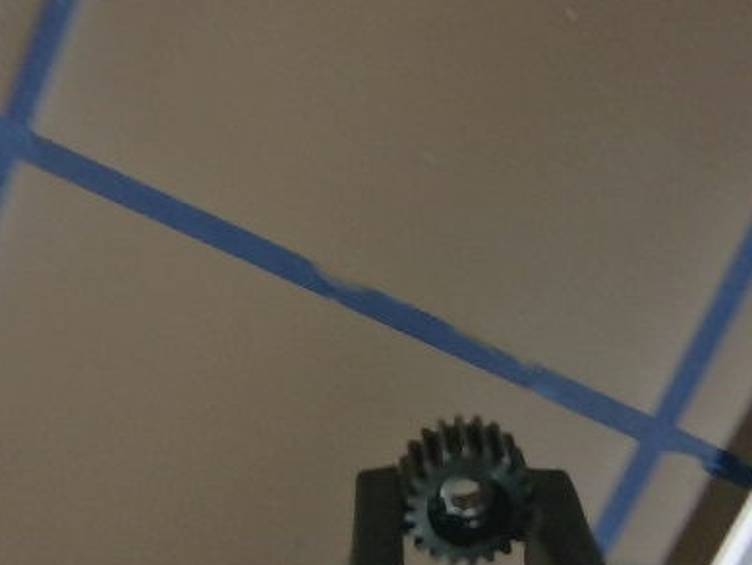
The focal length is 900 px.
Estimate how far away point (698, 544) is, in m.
0.33
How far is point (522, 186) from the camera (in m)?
0.30
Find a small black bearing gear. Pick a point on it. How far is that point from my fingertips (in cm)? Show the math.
Where the fingertips would meet: at (462, 529), depth ≈ 16.0 cm
Small black bearing gear: at (466, 492), depth ≈ 15.3 cm
Ahead = object depth − fingertip depth = 15.3 − 16.0 = -0.7 cm
Right of the fingertips ≈ 0.0 cm
Down from the fingertips ≈ -0.9 cm
Distance = √(ahead² + right² + down²) = √((-0.7)² + 0.0² + (-0.9)²) = 1.1 cm
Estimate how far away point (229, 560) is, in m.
0.33
